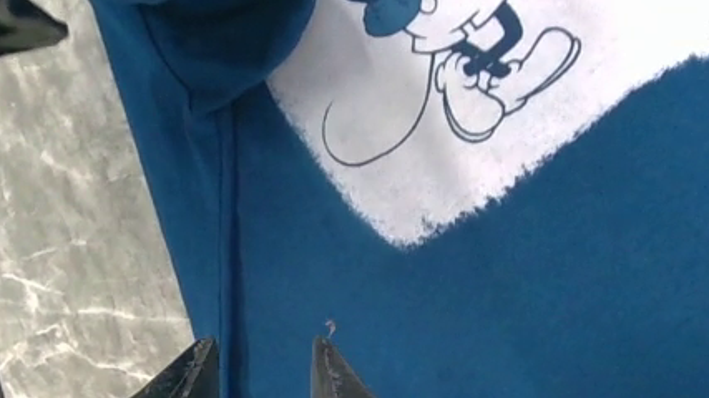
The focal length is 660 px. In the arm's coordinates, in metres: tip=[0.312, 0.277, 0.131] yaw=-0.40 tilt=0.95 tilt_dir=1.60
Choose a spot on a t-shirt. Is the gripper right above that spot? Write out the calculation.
T-shirt: pixel (469, 130)
Going straight down, the gripper lands at: (425, 314)
Error right in the image ≈ 0.016 m
Error up in the image ≈ 0.068 m
Image right, in the arm's axes = (cos(yaw), sin(yaw)) = (cos(-0.40), sin(-0.40)) = (0.921, -0.389)
Image up, in the arm's axes = (-sin(yaw), cos(yaw)) = (0.389, 0.921)
Move = error right · image right + error up · image up = 0.016 · (0.921, -0.389) + 0.068 · (0.389, 0.921) = (0.041, 0.056) m
New position = tip + move = (0.312, 0.277) + (0.041, 0.056) = (0.353, 0.333) m
Length of the move = √(0.041² + 0.056²) = 0.069 m
Lined up (within 0.02 m)? 0.069 ≥ 0.02, so no
